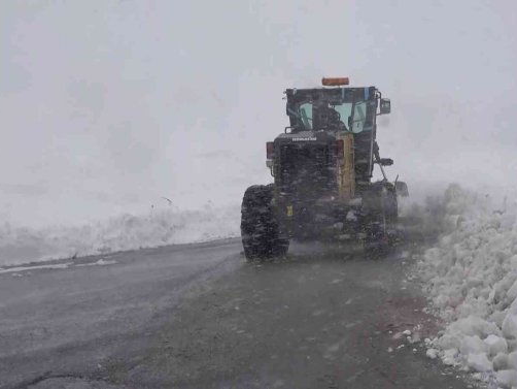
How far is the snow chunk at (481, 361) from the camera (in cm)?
502.1
